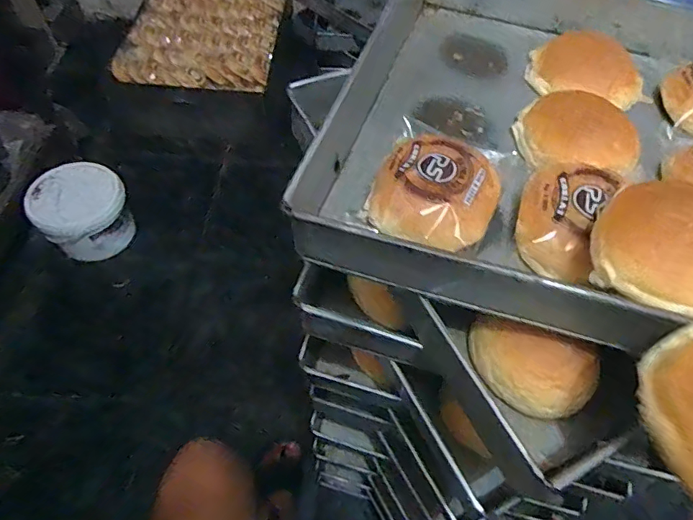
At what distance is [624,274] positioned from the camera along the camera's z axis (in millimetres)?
288

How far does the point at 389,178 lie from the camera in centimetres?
36.2

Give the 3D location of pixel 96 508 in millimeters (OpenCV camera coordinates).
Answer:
(-521, 521, 1077)

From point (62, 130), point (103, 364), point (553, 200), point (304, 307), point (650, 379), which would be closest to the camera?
point (650, 379)

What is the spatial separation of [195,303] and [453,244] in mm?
1091

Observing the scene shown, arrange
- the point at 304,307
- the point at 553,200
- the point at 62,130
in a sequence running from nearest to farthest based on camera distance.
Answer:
the point at 553,200 → the point at 304,307 → the point at 62,130

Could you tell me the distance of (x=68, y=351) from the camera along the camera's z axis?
126.5 cm

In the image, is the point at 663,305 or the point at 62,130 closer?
the point at 663,305

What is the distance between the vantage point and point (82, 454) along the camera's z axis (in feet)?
3.740

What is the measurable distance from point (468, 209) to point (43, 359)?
1247 mm

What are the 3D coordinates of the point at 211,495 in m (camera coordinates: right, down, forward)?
(-0.161, 0.285, 0.610)

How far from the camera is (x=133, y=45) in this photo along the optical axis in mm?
1599

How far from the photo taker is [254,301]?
1272 millimetres

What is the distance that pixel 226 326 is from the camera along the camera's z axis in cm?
126.5

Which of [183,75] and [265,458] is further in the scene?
[183,75]

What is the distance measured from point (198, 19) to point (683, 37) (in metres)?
1.577

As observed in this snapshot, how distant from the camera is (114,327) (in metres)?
1.299

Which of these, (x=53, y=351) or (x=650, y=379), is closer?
(x=650, y=379)

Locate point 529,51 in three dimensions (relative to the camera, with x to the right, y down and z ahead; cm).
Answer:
(20.0, -22.8, 51.6)

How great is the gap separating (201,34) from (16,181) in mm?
740

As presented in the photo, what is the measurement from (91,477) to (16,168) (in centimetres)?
80.5

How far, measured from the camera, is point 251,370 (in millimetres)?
1178

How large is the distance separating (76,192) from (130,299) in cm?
31.5
